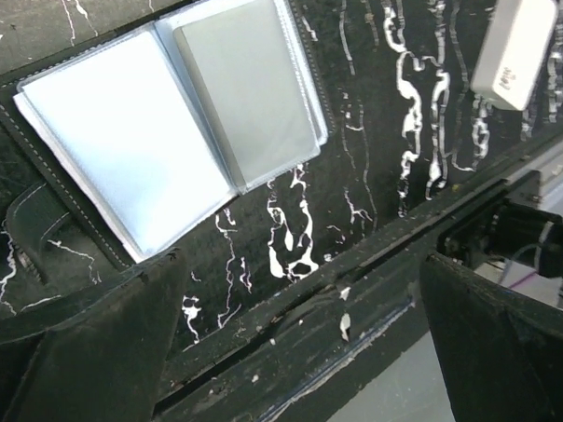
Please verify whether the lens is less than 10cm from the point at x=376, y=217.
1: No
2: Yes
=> 1
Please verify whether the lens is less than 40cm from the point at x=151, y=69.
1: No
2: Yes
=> 2
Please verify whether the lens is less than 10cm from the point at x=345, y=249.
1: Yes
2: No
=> 2
